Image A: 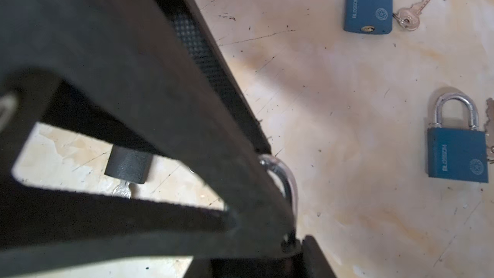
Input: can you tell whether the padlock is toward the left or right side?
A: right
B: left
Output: A: right
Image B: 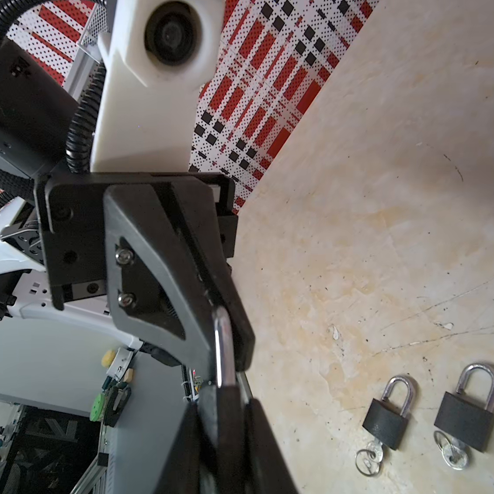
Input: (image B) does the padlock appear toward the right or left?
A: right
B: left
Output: A: right
